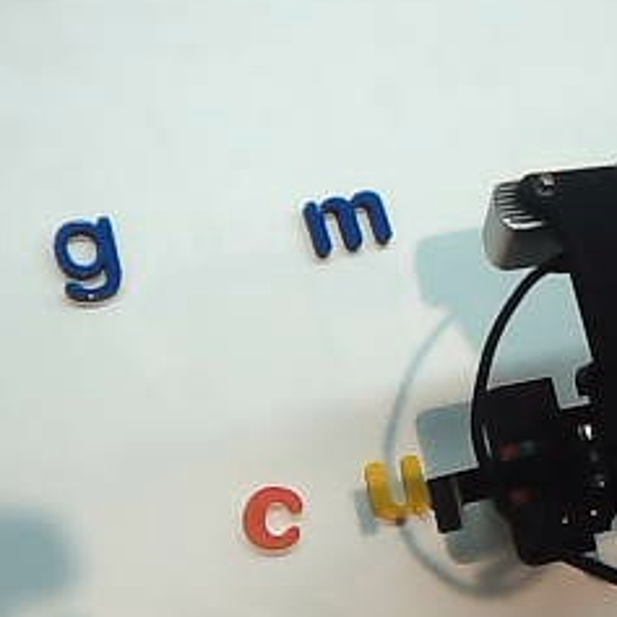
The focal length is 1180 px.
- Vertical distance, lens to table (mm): 449
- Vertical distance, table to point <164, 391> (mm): 0
